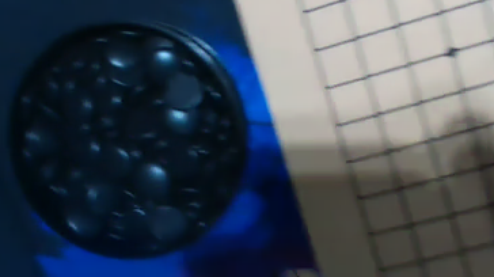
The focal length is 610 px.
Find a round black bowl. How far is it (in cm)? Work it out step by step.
Pixel: (130, 120)
Edges: (11, 141), (246, 141)
Span in the image = 246 - 11 = 235 px
Physical span ≈ 12.9 cm
Depth = focal length * physical span / span in the image = 610 * 12.9 / 235 = 33.5 cm
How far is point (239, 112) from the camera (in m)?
0.320
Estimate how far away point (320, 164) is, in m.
0.365
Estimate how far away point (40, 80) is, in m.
0.334
